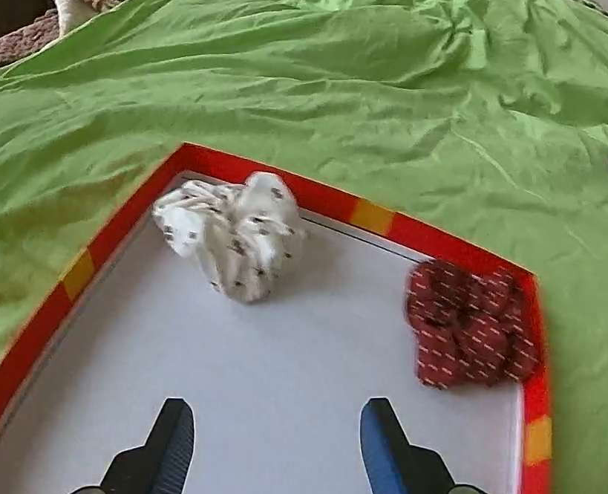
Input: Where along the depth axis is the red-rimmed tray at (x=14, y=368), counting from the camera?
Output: 17.9 centimetres
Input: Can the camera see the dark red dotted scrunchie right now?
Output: yep
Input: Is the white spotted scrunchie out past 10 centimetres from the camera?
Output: yep
